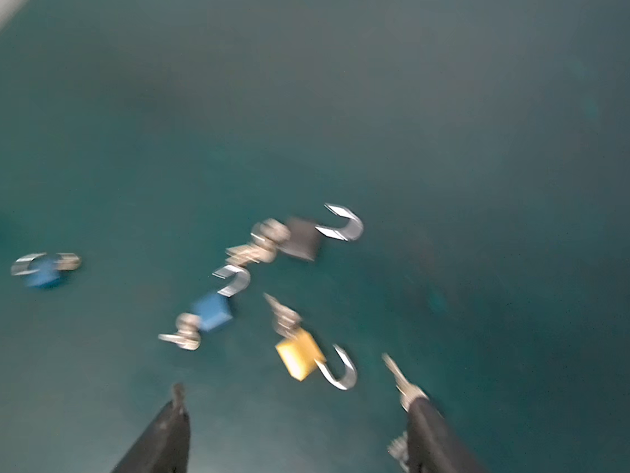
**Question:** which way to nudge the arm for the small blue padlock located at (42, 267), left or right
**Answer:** left

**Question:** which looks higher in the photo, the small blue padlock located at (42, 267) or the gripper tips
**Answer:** The small blue padlock located at (42, 267).

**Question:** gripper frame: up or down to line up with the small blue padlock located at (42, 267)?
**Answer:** Down.

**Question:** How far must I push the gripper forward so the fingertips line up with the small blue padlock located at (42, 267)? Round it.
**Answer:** Approximately 24 centimetres.

